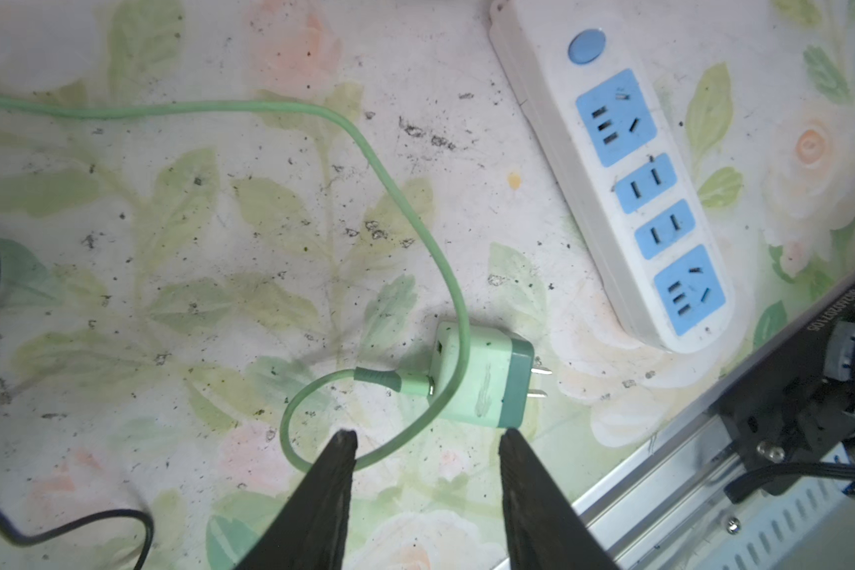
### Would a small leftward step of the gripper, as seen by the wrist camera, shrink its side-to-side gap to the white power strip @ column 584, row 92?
no

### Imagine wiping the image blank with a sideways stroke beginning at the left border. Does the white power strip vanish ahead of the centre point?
no

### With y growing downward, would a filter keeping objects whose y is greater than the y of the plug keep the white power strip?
no

